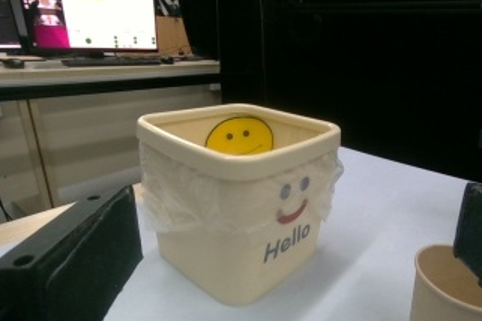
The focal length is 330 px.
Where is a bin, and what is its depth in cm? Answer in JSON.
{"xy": [239, 203], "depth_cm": 24.3}
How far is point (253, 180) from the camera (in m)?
0.241
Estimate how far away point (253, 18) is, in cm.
142.6
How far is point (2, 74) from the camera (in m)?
1.048
